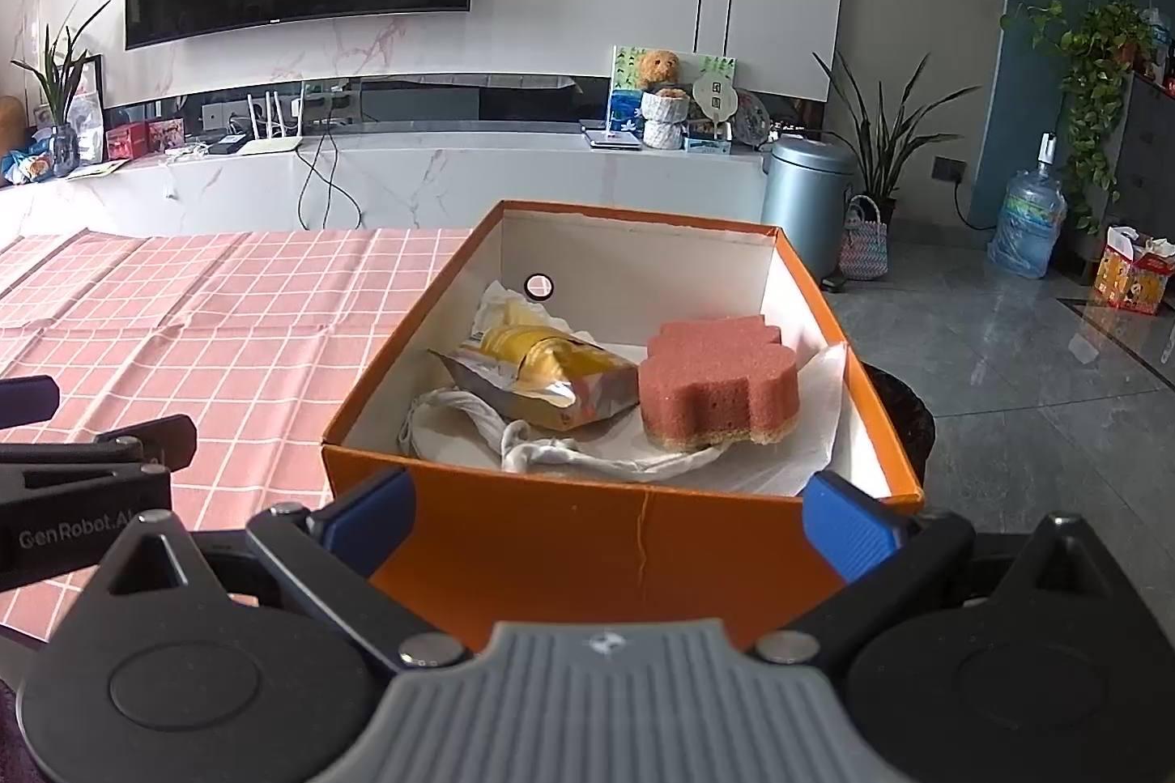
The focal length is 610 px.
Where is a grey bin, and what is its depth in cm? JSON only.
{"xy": [808, 198], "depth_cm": 154.3}
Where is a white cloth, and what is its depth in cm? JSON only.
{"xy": [533, 449], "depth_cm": 22.1}
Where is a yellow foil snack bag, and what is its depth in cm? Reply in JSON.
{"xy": [541, 376], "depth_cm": 27.7}
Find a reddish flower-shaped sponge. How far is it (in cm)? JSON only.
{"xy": [715, 380], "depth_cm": 25.6}
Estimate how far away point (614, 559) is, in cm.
19.8
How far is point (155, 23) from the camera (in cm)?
134.4
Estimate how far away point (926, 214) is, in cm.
215.3
